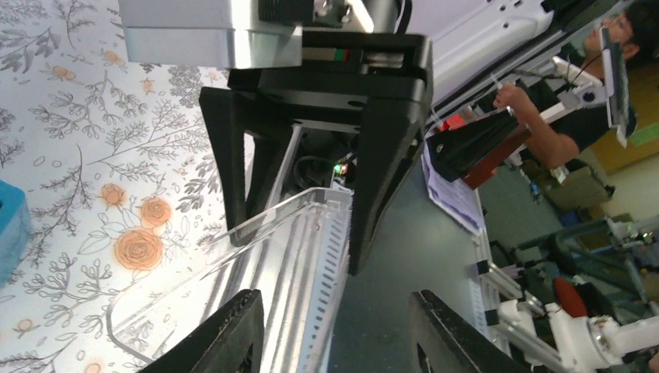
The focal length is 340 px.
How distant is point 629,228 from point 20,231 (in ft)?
11.217

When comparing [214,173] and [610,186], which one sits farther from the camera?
[610,186]

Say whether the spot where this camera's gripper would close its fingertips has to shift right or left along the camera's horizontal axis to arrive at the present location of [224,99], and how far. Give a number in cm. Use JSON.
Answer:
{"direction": "left", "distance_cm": 5.1}

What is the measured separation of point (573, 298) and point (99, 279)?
2954mm

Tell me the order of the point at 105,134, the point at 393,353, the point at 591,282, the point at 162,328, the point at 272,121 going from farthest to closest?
1. the point at 591,282
2. the point at 393,353
3. the point at 105,134
4. the point at 162,328
5. the point at 272,121

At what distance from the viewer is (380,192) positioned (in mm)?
140

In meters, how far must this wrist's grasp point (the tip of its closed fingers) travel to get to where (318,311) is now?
0.325

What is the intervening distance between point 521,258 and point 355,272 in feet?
11.791

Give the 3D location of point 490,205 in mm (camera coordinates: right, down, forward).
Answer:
(1592, 199, 3336)

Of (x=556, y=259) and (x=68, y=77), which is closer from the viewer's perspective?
(x=68, y=77)

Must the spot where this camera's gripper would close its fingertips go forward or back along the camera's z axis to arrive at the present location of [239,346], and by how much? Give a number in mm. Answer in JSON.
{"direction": "back", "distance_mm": 20}

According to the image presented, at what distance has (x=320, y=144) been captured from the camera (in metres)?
0.484

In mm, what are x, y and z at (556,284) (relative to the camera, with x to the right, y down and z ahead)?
(1655, 727, 2438)

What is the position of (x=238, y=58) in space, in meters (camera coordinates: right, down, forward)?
(-0.025, -0.034, 0.089)

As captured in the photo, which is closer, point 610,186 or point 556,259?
point 556,259

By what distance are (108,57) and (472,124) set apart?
699mm

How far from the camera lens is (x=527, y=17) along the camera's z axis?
345mm

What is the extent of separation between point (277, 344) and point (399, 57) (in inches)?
12.30

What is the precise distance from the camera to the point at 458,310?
61.4cm

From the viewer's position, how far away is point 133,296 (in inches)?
5.66

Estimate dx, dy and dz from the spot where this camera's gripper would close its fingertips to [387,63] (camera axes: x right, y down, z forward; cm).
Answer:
(2.1, -8.4, 4.1)

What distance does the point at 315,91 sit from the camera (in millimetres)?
141

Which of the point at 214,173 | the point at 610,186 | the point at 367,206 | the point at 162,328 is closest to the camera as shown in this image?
the point at 367,206

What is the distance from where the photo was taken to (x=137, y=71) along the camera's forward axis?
1.247 ft

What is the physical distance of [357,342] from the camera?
421 millimetres

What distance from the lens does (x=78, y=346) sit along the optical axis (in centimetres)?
24.3

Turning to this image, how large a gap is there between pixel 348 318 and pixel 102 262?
282mm
